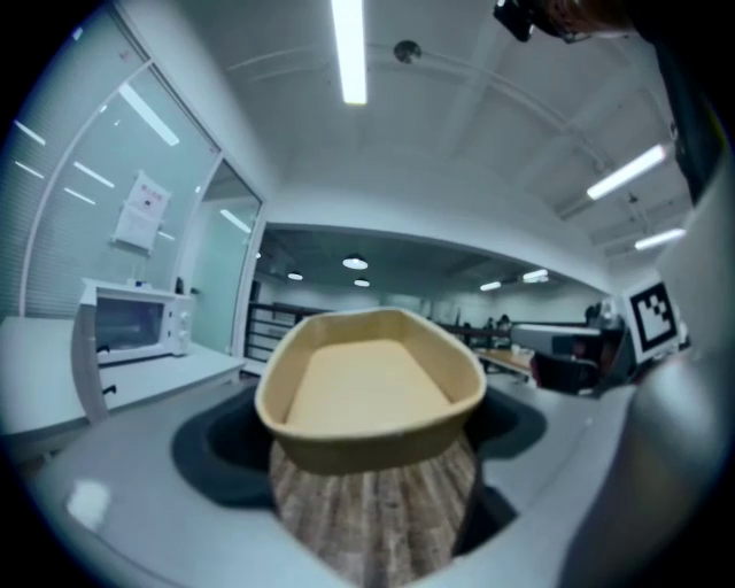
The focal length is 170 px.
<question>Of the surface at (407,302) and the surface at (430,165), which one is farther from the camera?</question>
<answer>The surface at (407,302), it's more distant.</answer>
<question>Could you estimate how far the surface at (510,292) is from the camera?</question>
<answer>Maybe 626 centimeters.</answer>
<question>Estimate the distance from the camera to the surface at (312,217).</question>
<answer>I'd say 214 centimeters.</answer>
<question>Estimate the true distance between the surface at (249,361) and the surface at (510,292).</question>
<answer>roughly 884 centimeters</answer>
